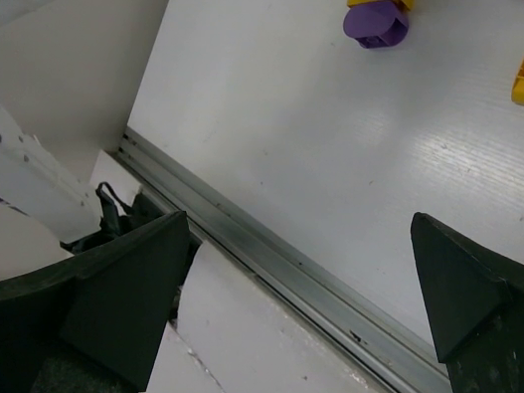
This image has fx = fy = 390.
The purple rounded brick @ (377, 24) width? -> 4.5 cm.
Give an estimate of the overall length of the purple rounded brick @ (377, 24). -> 6.7 cm.
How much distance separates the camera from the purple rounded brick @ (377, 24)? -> 39.5 cm.
